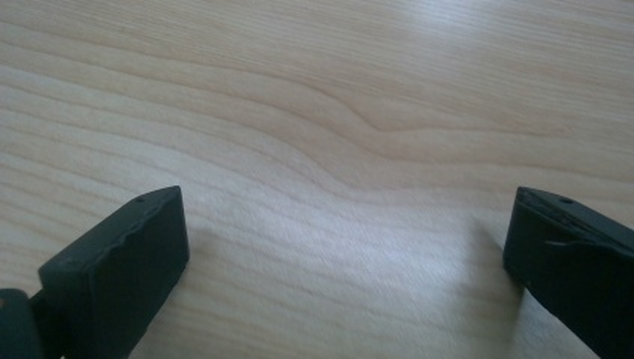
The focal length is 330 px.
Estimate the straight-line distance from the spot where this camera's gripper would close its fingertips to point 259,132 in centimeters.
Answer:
3.8

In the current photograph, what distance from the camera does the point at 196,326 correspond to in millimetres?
89

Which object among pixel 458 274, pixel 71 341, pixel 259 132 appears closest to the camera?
pixel 71 341

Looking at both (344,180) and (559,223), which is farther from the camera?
(344,180)

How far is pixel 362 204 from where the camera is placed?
10.5 cm

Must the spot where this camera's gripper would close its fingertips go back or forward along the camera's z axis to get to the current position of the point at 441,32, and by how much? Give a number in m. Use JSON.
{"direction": "forward", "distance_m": 0.027}

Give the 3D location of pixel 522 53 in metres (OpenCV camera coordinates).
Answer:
(0.086, -0.052, 0.134)

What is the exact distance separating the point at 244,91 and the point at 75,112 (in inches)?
2.49

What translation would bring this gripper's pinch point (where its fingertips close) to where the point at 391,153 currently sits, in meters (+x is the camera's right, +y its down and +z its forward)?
(0.017, -0.015, 0.001)

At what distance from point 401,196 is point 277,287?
4.8 cm

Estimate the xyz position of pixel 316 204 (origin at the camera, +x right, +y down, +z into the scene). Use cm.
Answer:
(0.0, 0.8, 10.5)

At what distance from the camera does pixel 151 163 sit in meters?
0.11

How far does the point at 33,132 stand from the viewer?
117 mm

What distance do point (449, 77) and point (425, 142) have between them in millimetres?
34

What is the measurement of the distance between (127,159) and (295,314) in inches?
3.05

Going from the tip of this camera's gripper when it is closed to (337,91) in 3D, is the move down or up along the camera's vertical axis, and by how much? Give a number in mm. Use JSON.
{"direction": "up", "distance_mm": 40}

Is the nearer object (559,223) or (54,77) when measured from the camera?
(559,223)

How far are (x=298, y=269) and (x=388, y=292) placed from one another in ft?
0.09

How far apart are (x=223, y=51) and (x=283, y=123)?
0.04 m

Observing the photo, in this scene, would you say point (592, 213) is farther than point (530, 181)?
No

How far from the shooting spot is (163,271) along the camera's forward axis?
0.242 ft

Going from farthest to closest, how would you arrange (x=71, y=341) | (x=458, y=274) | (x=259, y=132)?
(x=259, y=132) → (x=458, y=274) → (x=71, y=341)

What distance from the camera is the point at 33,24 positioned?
0.14 meters

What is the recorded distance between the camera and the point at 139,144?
0.376 ft

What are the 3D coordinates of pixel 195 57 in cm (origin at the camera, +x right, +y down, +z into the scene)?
(-5.0, -5.0, 13.3)

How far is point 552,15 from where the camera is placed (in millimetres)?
144

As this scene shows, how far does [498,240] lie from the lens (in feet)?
0.33
